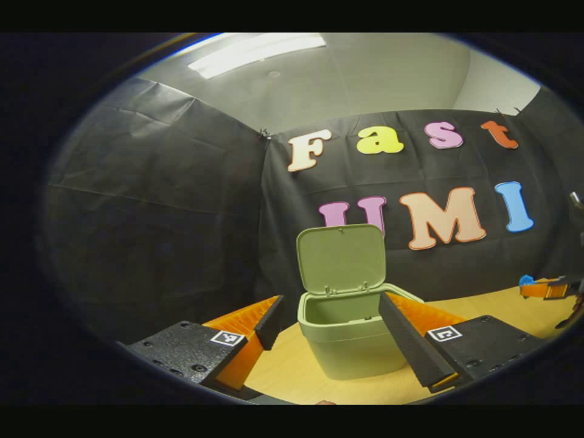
Camera-to-surface at (306, 289) range?

approximately 15.7 inches

How far from the surface at (305, 138) is the surface at (297, 208)?

approximately 19.7 inches

So is the surface at (375, 214) further from the camera than 40 inches, would you say?

no

The surface at (305, 138) closer than 75 inches to the lens?

yes

Less than 14 inches from the camera: is that where the surface at (222, 213) is?

no

Could you work out the distance between the surface at (306, 289) and the surface at (201, 154)?

approximately 29.7 inches

Say which is more distant from the camera: the surface at (341, 76) or the surface at (297, 208).

the surface at (341, 76)

What's the as-the-crow-flies distance from the surface at (341, 76) to the surface at (375, 214)?

approximately 62.9 inches

